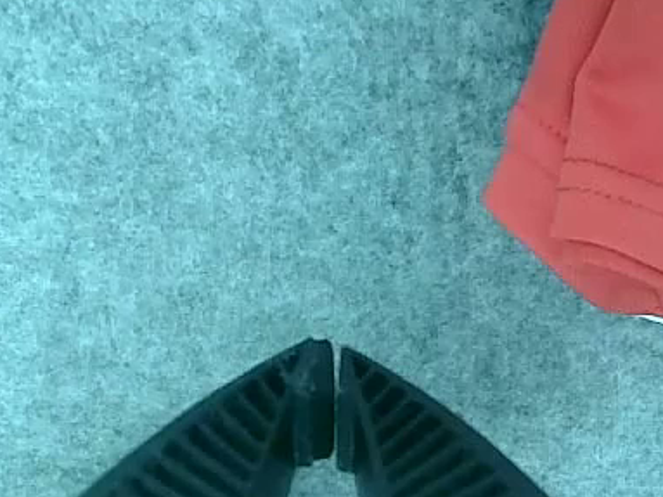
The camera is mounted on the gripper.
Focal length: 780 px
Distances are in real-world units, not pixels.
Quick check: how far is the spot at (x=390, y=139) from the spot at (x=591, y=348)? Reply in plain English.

Around 9.2 centimetres.

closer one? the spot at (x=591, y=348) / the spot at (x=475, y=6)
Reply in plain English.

Pretty sure it's the spot at (x=475, y=6).

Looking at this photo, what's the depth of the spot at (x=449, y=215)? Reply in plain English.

About 22.9 centimetres from the camera.

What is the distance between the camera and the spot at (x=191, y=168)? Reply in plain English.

The camera is 22.8 centimetres from the spot at (x=191, y=168).

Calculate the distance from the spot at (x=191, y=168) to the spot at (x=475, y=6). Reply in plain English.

Close to 9.2 centimetres.

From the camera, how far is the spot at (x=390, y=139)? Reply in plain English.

Roughly 22.2 centimetres.

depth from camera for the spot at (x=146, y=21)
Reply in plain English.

21.5 centimetres or so.

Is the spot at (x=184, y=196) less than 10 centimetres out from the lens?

No

